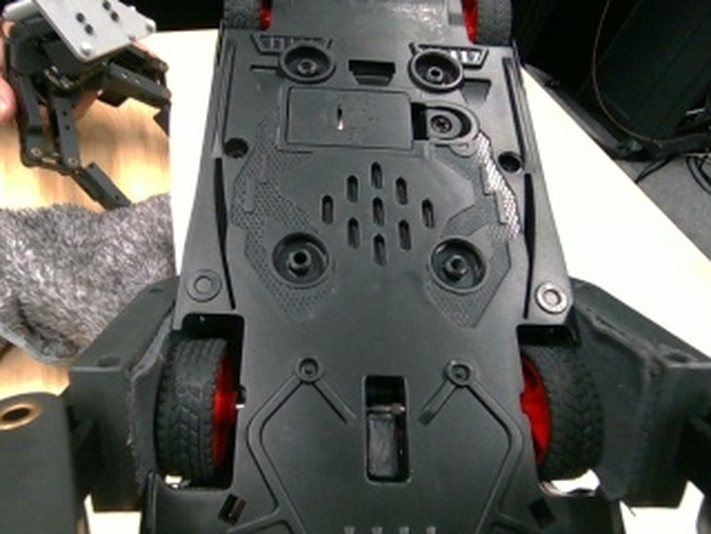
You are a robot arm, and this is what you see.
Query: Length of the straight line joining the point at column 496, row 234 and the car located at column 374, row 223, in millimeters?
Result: 22 millimeters.
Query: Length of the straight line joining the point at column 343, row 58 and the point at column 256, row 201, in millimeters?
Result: 38 millimeters.
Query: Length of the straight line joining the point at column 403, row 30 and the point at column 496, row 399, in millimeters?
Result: 79 millimeters.
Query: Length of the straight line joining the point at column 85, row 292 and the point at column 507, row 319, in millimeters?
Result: 250 millimeters.
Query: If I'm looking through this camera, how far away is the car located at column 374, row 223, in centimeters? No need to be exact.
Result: 8 centimeters.
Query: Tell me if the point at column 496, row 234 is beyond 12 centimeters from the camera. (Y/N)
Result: N.
